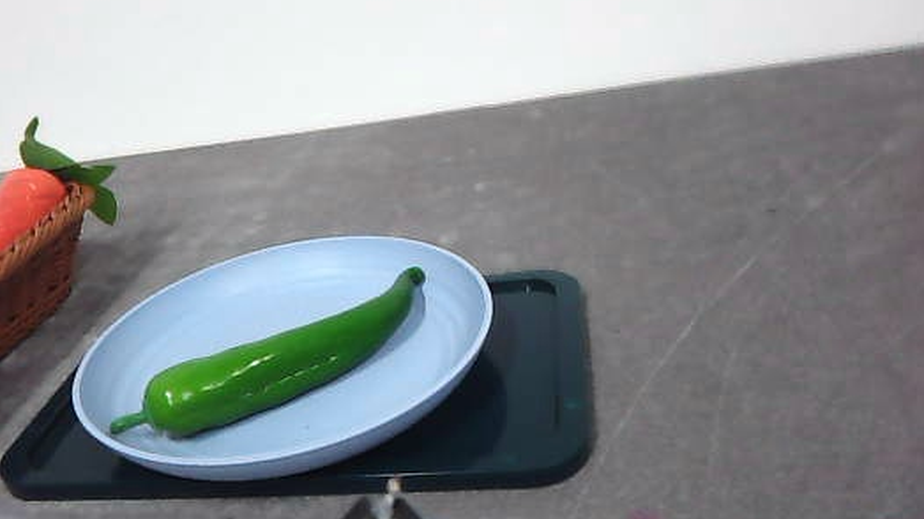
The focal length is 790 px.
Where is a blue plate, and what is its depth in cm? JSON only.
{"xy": [446, 297], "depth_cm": 39.9}
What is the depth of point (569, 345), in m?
0.367
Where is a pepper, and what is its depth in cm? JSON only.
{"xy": [269, 369], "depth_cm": 35.5}
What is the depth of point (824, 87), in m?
0.588
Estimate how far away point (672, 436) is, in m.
0.311
